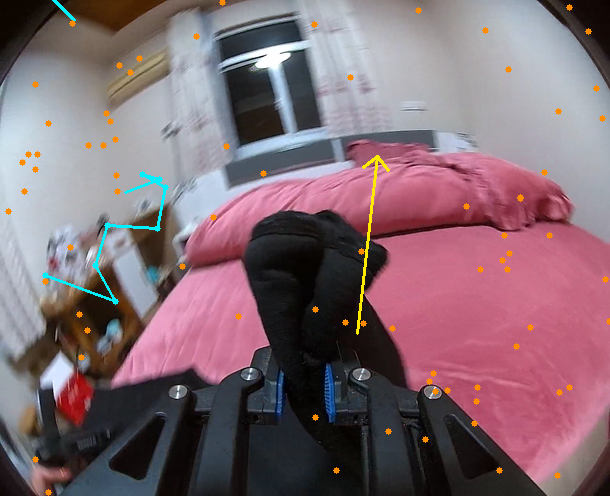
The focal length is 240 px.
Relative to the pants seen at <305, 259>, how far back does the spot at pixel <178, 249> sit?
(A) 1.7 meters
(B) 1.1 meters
A

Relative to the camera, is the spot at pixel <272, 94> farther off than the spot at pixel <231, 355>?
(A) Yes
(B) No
A

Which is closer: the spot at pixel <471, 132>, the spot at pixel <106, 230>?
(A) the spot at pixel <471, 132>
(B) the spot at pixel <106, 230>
B

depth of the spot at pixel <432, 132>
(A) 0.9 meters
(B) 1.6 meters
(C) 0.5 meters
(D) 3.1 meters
B

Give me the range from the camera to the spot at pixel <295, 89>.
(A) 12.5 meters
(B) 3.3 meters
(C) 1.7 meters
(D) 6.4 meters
C

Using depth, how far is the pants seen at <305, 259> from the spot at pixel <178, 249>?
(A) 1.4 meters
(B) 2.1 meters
B

